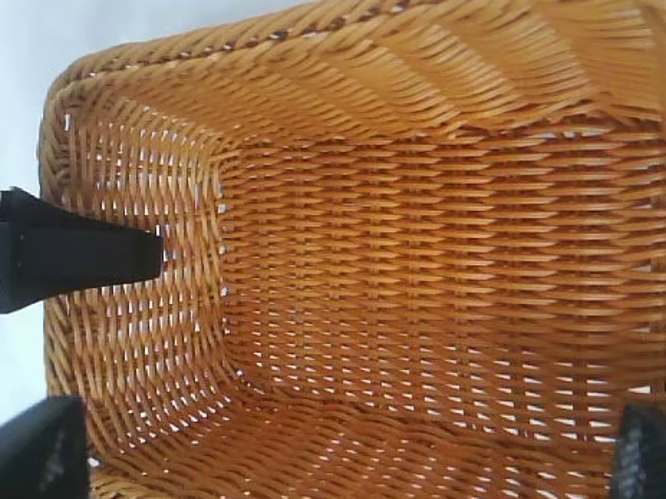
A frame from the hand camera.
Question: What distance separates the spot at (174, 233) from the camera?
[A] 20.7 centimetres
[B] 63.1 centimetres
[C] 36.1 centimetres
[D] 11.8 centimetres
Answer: [C]

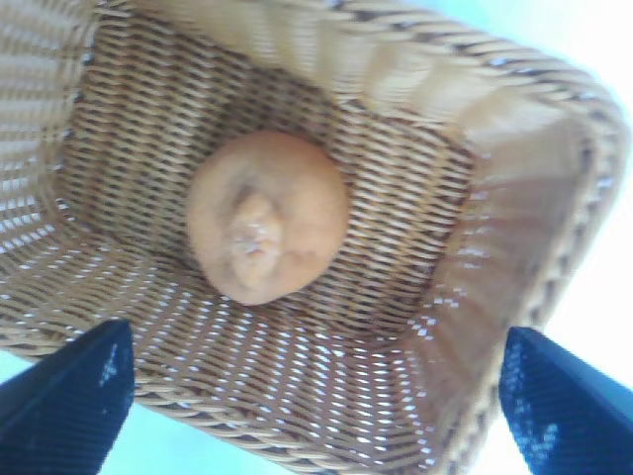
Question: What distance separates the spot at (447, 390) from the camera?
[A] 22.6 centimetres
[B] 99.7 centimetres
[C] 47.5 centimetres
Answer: [A]

